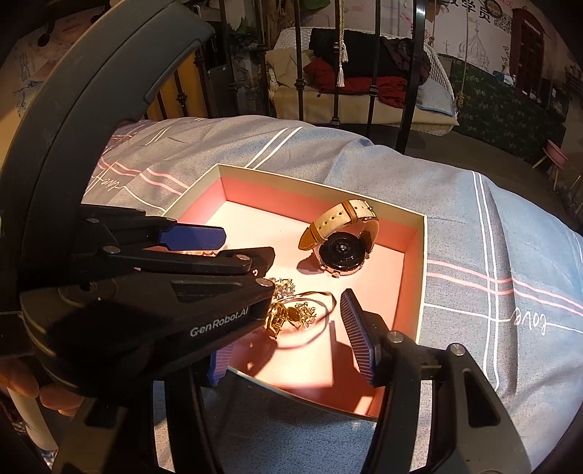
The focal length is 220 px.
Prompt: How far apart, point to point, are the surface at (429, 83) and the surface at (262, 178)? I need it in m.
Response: 1.40

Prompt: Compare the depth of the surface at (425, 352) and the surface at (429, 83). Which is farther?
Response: surface at (429, 83)

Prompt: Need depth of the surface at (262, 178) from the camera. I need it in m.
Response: 0.20

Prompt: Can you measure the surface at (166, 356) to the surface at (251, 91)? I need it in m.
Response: 2.03

